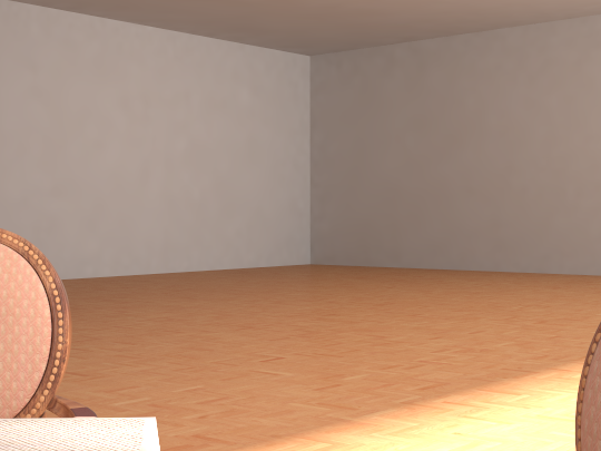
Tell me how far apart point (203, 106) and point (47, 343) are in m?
15.3

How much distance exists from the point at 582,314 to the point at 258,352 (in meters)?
4.04

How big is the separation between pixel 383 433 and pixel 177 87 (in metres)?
12.6

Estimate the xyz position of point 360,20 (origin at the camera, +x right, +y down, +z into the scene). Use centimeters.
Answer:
(92, -322, 1571)

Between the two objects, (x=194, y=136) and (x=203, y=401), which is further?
(x=194, y=136)

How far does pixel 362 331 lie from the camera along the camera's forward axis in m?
8.11

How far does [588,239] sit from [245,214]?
575cm

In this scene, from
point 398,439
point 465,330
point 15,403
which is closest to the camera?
point 15,403

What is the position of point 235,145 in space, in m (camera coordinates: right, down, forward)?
(-1.16, -1.42, 17.44)

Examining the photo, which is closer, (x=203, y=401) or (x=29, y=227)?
(x=203, y=401)

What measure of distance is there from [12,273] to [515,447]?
2858 millimetres

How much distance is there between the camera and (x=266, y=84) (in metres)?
18.1

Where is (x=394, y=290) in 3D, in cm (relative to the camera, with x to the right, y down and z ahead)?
(117, 81, 1258)

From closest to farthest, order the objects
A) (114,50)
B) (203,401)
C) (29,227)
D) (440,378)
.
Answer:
(203,401) → (440,378) → (29,227) → (114,50)

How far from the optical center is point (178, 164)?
16.3m

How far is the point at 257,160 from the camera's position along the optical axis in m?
17.9

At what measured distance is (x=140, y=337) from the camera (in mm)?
7557

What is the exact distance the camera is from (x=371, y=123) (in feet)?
59.9

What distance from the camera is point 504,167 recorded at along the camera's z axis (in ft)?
54.6

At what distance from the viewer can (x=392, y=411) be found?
15.8 feet

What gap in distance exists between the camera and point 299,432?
4.30 m

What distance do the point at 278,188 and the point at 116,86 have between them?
4.26 m
